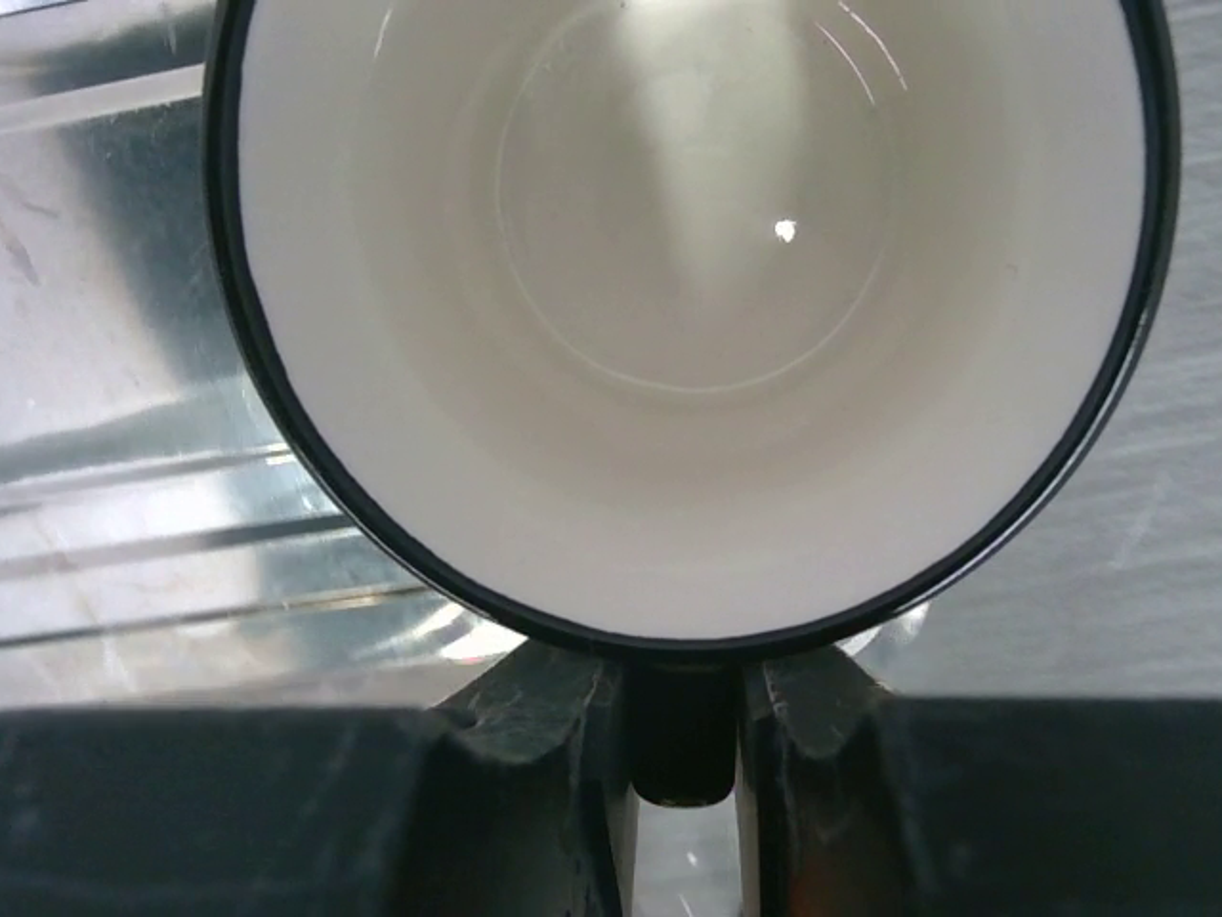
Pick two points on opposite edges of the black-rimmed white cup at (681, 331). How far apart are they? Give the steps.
Real span ≈ 9.3 cm
Edge pixels: (237, 331), (1144, 331)
Span in the image = 1144 − 237 = 907 px
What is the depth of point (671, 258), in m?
0.16
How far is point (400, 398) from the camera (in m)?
0.10
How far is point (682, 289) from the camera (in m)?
0.16
